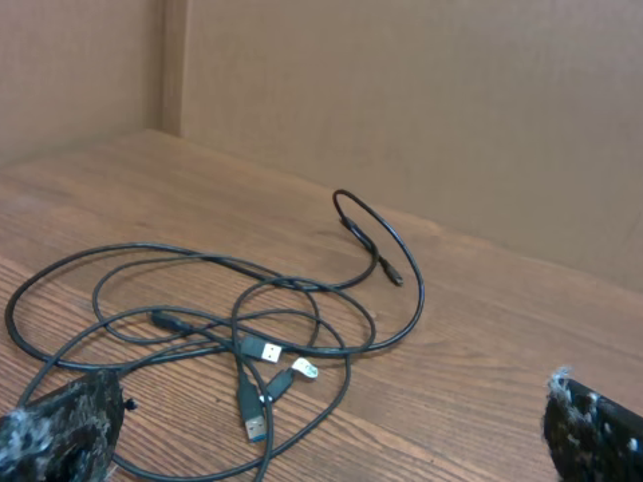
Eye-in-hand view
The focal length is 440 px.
Is the fingertip distance to the small plug seen at 256,348 shorter than 50 centimeters?
a. Yes
b. No
a.

